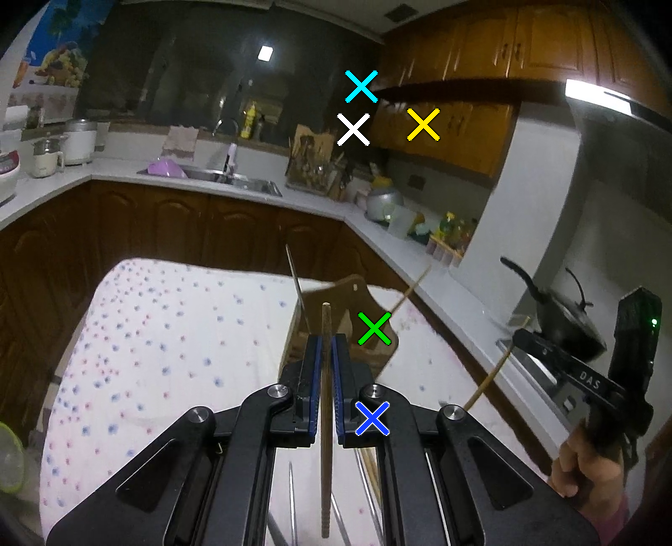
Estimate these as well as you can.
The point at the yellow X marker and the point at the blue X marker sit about 1.55 meters from each other.
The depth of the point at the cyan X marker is 1.63 meters.
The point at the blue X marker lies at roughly 0.07 meters from the camera.
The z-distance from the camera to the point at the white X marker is 1.79 meters.
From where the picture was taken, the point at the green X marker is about 0.39 meters away.
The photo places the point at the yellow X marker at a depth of 1.21 meters.
